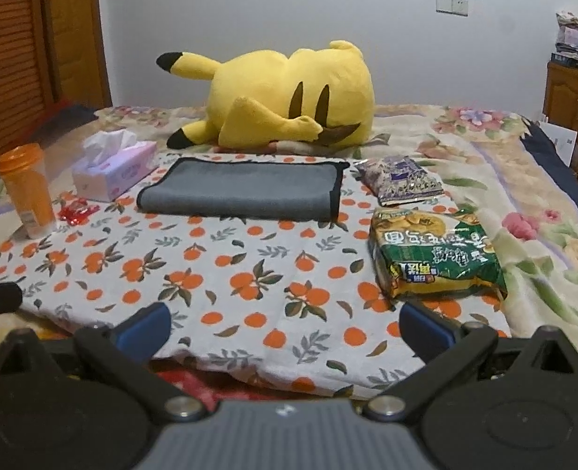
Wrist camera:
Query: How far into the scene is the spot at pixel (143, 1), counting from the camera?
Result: 154.8 cm.
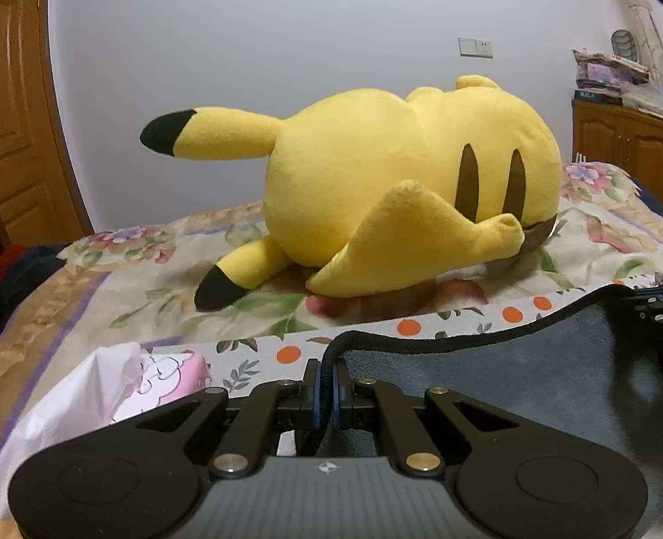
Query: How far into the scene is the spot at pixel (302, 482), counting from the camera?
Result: 5.2 cm.
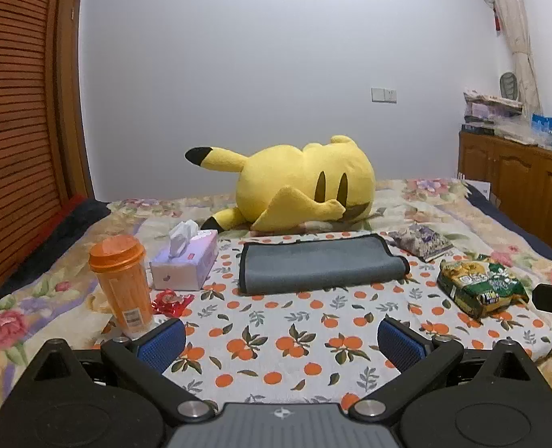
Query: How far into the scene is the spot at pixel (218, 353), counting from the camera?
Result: 35.8 cm.
